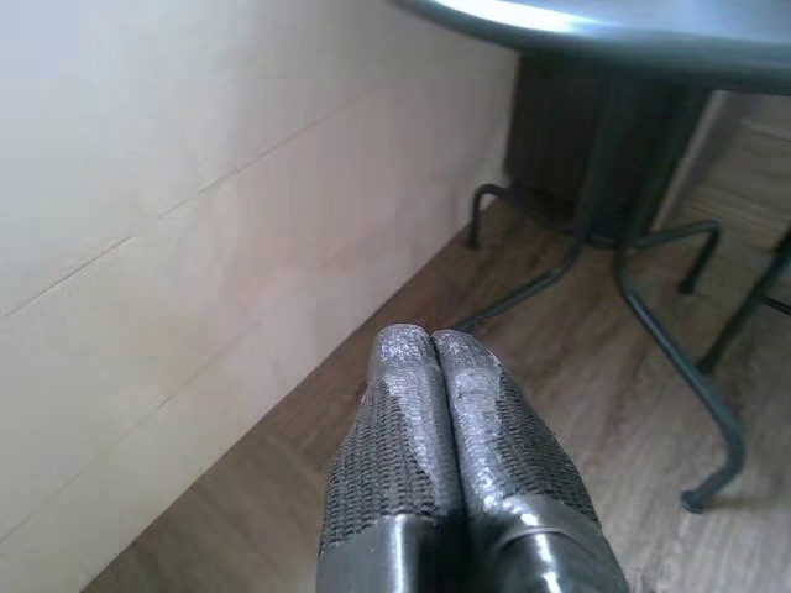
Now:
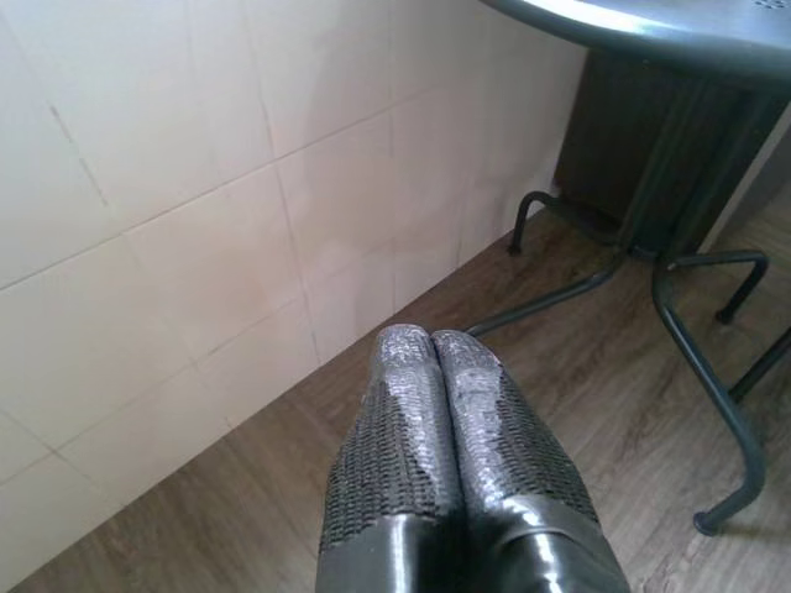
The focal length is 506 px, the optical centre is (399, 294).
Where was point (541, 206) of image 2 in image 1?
[494, 198]
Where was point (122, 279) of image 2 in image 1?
[48, 345]
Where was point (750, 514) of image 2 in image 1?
[734, 485]
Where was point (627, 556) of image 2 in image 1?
[620, 546]
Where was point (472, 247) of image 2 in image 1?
[429, 247]
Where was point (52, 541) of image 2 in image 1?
out of view
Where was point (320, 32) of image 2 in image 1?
[232, 50]
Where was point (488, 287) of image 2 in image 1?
[451, 286]
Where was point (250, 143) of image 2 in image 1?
[171, 179]
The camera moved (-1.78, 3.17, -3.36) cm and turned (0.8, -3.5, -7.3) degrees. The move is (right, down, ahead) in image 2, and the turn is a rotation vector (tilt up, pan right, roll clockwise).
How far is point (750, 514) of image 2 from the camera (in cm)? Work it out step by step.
Match in image 1: (734, 485)
Lens distortion: small
Corrected for the turn = (734, 485) rotated by (-0.8, 3.5, 7.3) degrees = (753, 547)
Disparity in y = 547 - 514 = 33 px
Pixels from centre = 547 - 294 = 253 px
Depth = (focal length * move down - pixels from centre * move ahead) / disparity = (506 * 3.17 - 253 * (-3.36)) / 33 = (1604.02 - (-850.08)) / 33 = 2454.1 / 33 = 74.4 cm
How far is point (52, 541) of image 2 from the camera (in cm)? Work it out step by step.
Match in image 1: out of view, so can't triangulate
Estimated depth ≈ 71.2 cm
